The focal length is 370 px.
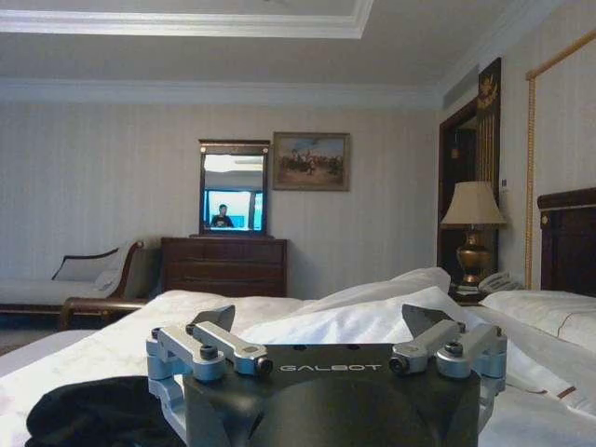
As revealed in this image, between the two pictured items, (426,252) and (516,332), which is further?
(426,252)

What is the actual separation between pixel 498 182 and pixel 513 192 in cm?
21.3

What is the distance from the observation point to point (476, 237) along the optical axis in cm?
252.5

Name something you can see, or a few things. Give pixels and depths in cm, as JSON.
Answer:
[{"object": "clothes", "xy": [92, 413], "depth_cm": 55.1}]

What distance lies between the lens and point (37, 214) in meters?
3.810

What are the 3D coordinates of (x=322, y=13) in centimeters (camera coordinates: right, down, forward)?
(17.8, -162.0, 275.2)

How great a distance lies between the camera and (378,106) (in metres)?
3.832

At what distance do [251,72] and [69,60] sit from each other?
5.423 ft

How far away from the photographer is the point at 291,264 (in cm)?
381.5

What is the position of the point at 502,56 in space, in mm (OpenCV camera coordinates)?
(1470, -1242, 2630)

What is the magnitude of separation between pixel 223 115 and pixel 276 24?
1241 mm

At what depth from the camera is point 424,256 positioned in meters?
3.814

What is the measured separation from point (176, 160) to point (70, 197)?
118.0 centimetres

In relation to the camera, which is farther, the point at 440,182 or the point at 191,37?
the point at 440,182

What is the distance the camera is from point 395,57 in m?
3.181

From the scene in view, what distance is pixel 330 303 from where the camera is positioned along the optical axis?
77.7cm

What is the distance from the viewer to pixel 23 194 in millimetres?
3812

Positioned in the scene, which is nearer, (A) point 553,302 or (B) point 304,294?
(A) point 553,302
